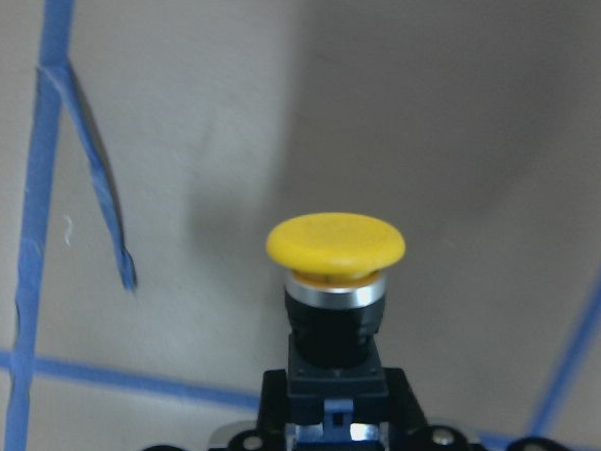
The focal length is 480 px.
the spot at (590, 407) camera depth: 231 mm
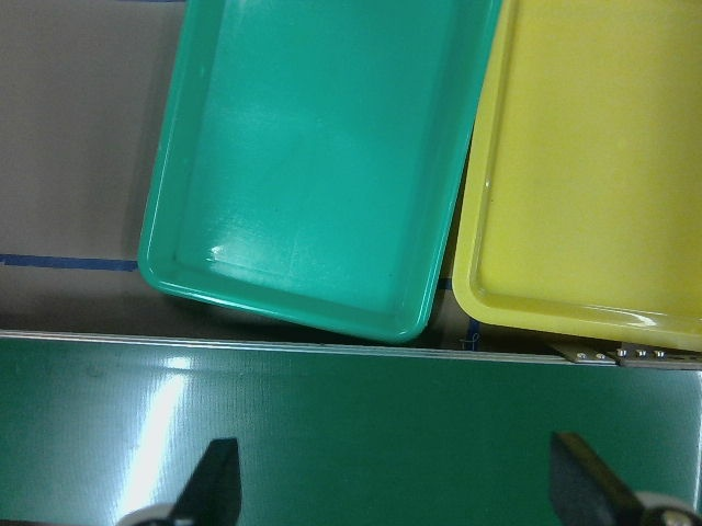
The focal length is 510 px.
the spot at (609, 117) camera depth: 434 mm
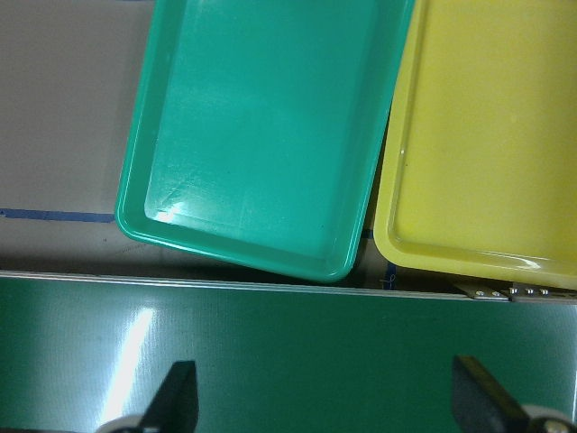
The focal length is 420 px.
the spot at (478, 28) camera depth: 430 mm
